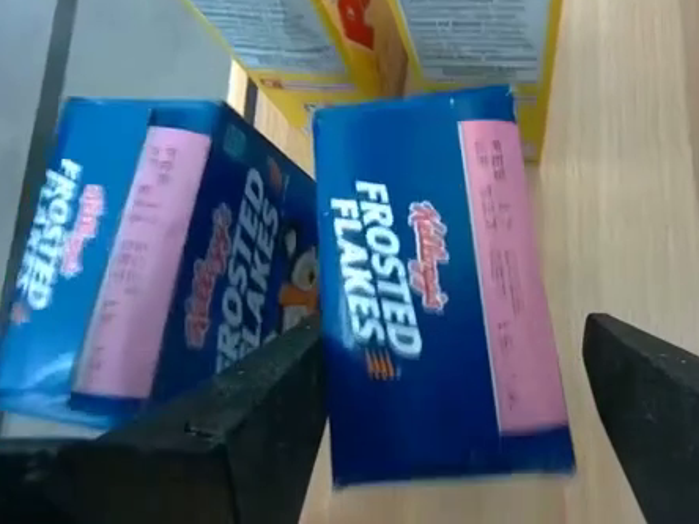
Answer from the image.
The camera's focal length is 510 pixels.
[INFO] the blue cereal box major axis length: 6.8 centimeters
[INFO] which farther the shelf board vs the blue cereal box: The shelf board
[INFO] the blue cereal box width across: 3.8 centimeters
